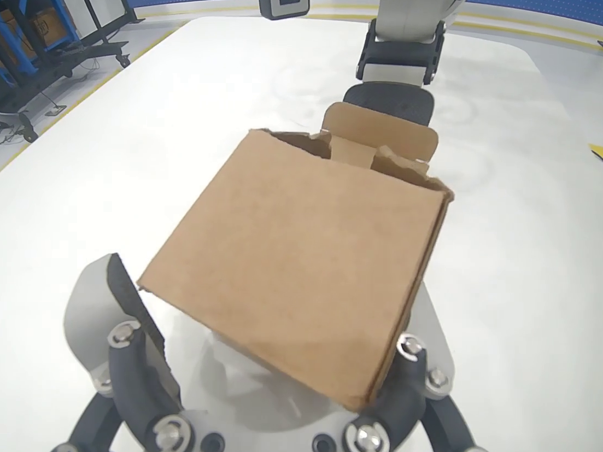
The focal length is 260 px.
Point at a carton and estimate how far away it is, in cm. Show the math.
Location: (297, 265)
Edge pixels: (201, 193), (410, 306)
Span in the image = sqrt((410 - 201)^2 + (306 - 193)^2) = 238 px
Physical span ≈ 8.7 cm
Distance = focal length * physical span / span in the image = 260 * 8.7 / 238 = 9.5 cm
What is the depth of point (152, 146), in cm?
26.4
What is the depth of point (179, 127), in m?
0.280
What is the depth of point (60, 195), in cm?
23.3
